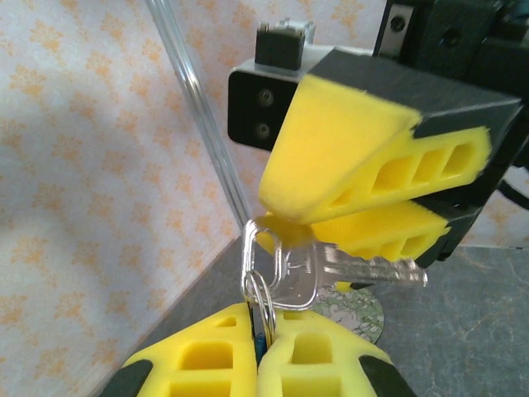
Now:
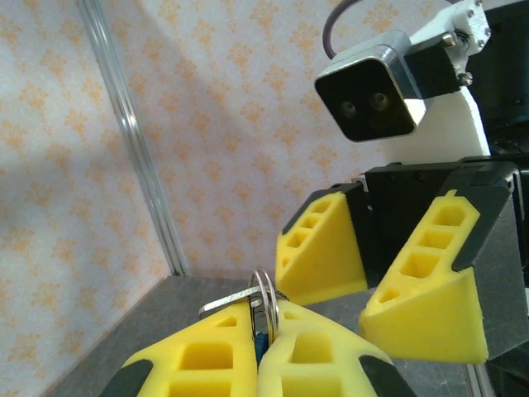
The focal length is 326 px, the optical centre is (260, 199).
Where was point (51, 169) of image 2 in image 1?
[122, 136]
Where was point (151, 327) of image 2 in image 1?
[226, 285]
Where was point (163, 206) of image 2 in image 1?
[229, 167]
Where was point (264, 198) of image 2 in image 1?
hidden
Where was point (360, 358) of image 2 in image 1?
on the gripper
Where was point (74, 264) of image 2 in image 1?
[152, 227]
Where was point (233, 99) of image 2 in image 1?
hidden
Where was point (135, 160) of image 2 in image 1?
[199, 121]
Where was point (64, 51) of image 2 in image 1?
[121, 13]
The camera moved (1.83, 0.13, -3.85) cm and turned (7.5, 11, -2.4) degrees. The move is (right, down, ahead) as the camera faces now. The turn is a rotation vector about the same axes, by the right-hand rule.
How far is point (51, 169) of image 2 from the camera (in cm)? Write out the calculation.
Same point in image 1: (122, 136)
Lens distortion: small
With the camera's turn undone = (122, 136) rotated by (-7.5, -11, 2.4) degrees = (46, 168)
Disparity in x = 46 − 51 = -5 px, too small to triangulate
Depth ≈ 67.2 cm
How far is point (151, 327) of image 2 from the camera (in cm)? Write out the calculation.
Same point in image 1: (226, 285)
Lens distortion: small
With the camera's turn undone = (226, 285) rotated by (-7.5, -11, 2.4) degrees = (152, 334)
Disparity in y = 334 − 327 = 7 px, too small to triangulate
Depth ≈ 73.7 cm
